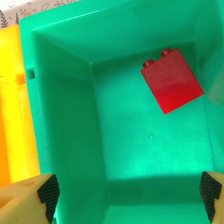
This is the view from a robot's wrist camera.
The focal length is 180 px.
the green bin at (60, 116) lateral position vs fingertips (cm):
left: 4.4
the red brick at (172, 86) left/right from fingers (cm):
right: 3.2
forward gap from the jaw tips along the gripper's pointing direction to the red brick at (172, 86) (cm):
5.7
